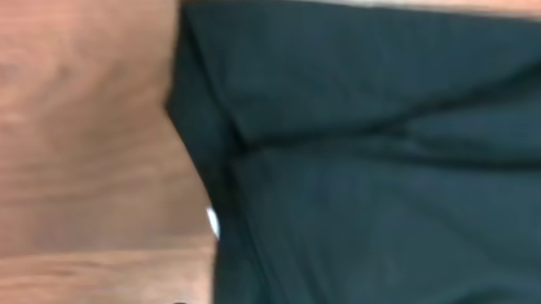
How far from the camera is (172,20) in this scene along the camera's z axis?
0.877ft

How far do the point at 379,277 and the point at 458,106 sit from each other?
5.29 inches

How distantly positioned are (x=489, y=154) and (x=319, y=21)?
0.157 m

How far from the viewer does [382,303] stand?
0.295 m

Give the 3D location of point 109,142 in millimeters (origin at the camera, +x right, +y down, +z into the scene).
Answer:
(-101, -5, 281)

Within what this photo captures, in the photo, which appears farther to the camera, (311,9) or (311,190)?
(311,190)

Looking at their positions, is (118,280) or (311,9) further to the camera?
(118,280)

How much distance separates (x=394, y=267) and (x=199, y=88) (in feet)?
0.595

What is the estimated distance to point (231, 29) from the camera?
0.266 meters

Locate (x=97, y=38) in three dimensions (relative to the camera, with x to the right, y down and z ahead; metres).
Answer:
(-0.101, -0.067, 0.268)

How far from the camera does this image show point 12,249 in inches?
11.51

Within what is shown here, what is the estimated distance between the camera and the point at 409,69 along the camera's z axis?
27.8 cm

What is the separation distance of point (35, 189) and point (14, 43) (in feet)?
0.291

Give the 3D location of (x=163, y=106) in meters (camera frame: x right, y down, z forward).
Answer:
(-0.066, -0.028, 0.278)

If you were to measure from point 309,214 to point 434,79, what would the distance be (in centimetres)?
12.6

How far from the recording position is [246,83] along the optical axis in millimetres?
273

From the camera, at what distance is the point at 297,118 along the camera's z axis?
28.0cm

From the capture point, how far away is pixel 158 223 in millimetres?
294

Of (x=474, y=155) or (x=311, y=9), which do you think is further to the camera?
(x=474, y=155)

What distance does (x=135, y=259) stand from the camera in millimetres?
298
